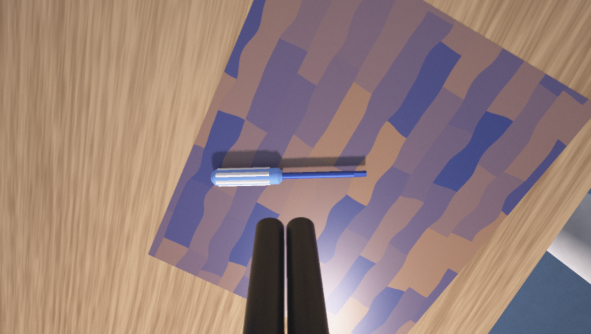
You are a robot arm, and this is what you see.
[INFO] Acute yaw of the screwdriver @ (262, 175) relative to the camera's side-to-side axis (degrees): 3
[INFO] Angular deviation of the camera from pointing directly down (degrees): 18
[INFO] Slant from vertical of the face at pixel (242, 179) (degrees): 85
